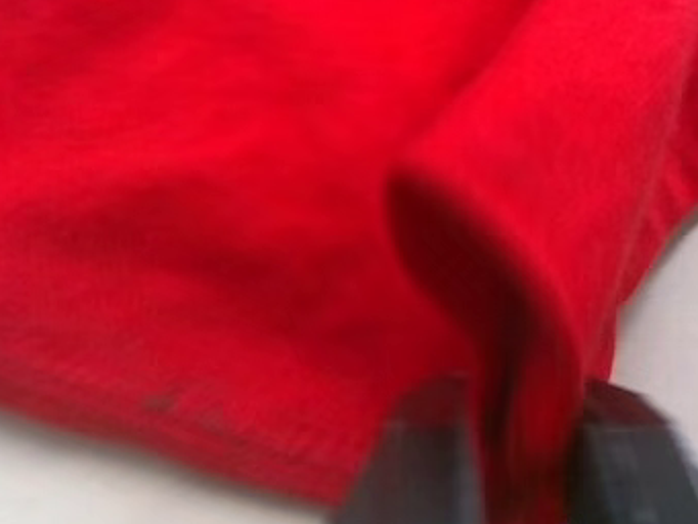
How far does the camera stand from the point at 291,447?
3.83 inches

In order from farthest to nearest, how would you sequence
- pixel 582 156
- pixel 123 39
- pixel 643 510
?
pixel 123 39
pixel 582 156
pixel 643 510

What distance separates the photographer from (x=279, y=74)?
128 millimetres

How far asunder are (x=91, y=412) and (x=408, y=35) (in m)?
0.079

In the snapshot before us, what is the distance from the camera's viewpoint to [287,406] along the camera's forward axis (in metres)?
0.099

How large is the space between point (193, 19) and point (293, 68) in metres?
0.018

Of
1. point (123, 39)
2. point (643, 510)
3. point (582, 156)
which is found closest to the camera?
point (643, 510)

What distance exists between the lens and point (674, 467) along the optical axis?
6.8 centimetres

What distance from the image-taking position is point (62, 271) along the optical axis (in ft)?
0.352

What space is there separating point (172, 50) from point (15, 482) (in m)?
0.067

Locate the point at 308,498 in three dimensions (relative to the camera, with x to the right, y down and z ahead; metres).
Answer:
(-0.005, 0.028, 0.095)

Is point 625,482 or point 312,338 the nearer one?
point 625,482

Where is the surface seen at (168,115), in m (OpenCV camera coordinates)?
(-0.026, -0.021, 0.121)

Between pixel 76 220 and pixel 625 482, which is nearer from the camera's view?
pixel 625 482

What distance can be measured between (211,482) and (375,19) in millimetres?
81

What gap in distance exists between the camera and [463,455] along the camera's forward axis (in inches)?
2.79

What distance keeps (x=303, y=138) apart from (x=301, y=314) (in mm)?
30

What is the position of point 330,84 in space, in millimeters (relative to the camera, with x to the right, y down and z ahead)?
(-3, -27, 128)

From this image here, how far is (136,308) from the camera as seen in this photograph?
10.5 centimetres

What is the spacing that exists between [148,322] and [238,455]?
2.1cm

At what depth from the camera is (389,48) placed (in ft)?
0.443

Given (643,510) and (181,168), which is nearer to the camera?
(643,510)

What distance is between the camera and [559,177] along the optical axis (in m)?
0.088
